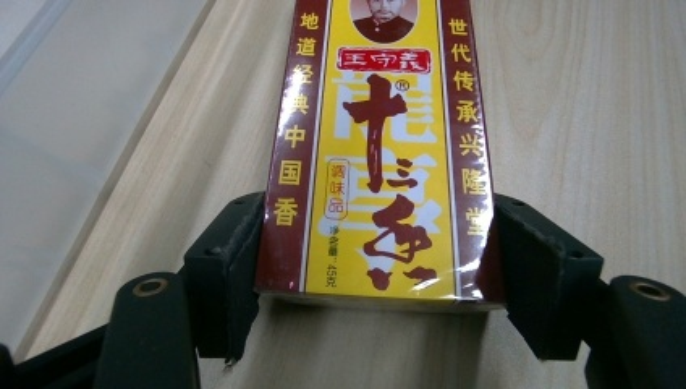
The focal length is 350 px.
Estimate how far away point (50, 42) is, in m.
0.139
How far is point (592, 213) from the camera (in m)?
0.114
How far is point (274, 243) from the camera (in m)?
0.077
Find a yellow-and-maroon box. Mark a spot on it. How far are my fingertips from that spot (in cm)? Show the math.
Where the fingertips would meet: pixel (373, 218), depth ≈ 11.4 cm
Yellow-and-maroon box: pixel (379, 198), depth ≈ 7.9 cm
Forward = object depth - fingertip depth = 7.9 - 11.4 = -3.5 cm
Right of the fingertips ≈ -0.1 cm
Down from the fingertips ≈ -0.7 cm
Total distance = √(forward² + right² + down²) = √((-3.5)² + (-0.1)² + (-0.7)²) = 3.6 cm
